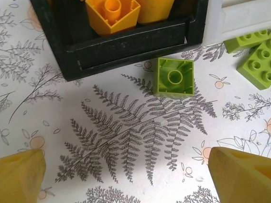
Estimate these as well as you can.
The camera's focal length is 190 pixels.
**Question:** what move, relative to the hand itself, reaches the lone brick at (x=175, y=75)
In cm, please.
**Answer:** 4.4 to the right, 1.0 up, 8.5 forward

